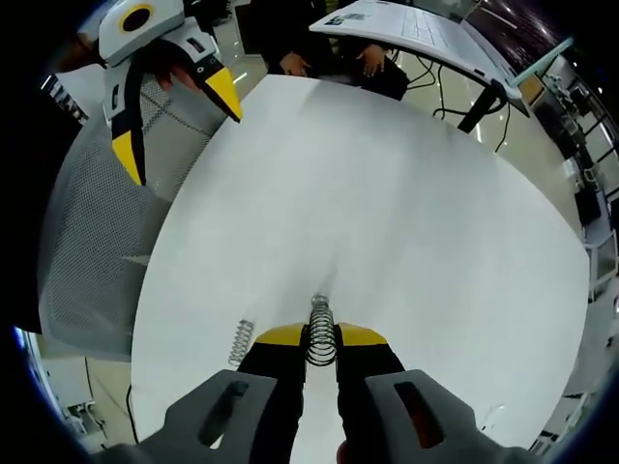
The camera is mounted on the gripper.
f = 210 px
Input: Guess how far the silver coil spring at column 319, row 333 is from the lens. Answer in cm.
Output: 11.1 cm
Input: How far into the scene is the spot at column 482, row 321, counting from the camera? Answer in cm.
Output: 18.5 cm
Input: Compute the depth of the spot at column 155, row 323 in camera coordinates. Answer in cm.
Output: 18.6 cm
